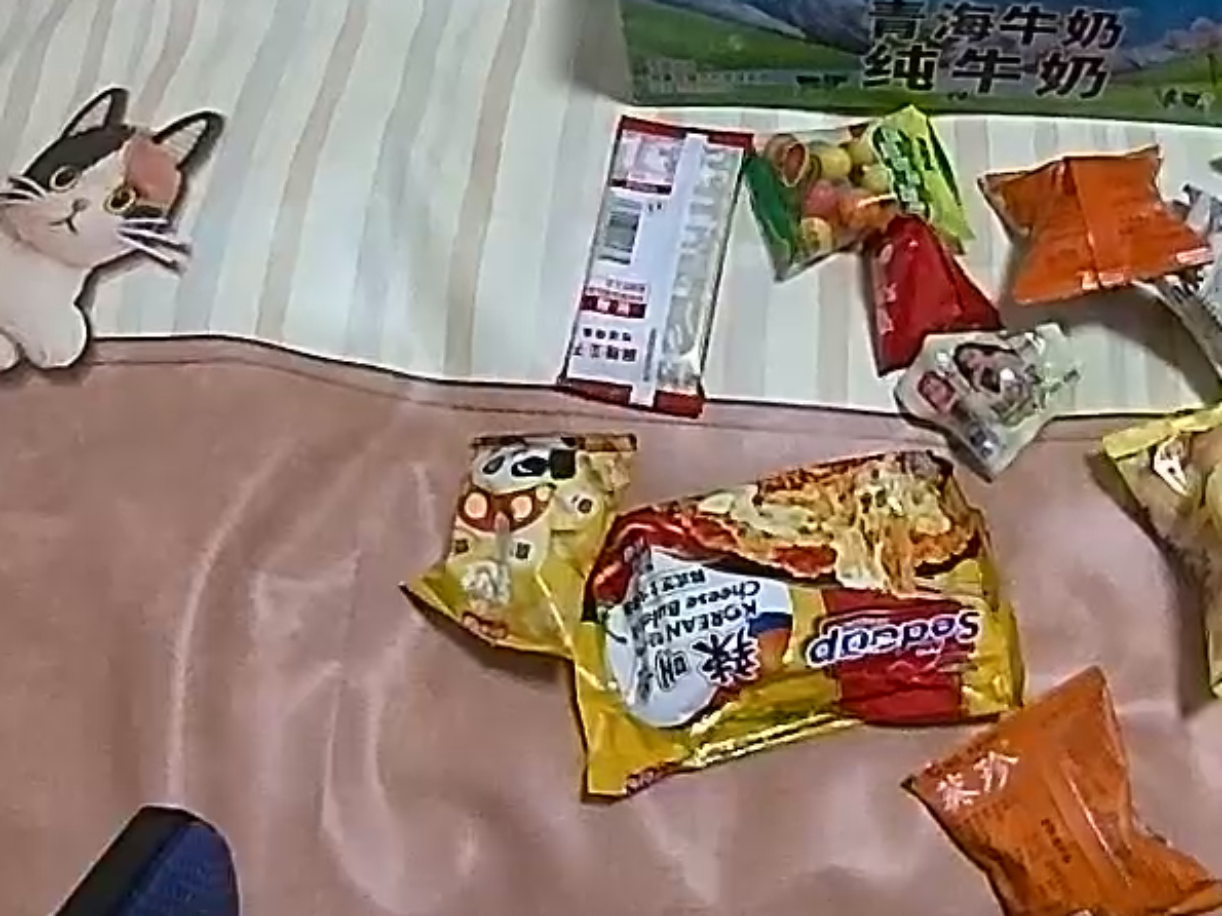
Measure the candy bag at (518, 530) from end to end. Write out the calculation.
Physical size: about 10.8 cm
Opposite edges: (480, 637), (552, 436)
Size in pixels = sqrt((552 - 480)^2 + (637 - 436)^2) = 214 px
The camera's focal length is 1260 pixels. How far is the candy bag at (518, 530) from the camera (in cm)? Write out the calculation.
Distance = focal length * physical size / size in pixels = 1260 * 10.8 / 214 = 63.6 cm
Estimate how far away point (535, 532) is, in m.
0.605
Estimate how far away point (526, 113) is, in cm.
69.9
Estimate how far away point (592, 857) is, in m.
0.551
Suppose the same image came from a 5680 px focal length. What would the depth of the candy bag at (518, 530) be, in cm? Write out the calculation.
Distance = focal length * physical size / size in pixels = 5680 * 10.8 / 214 = 286.7 cm
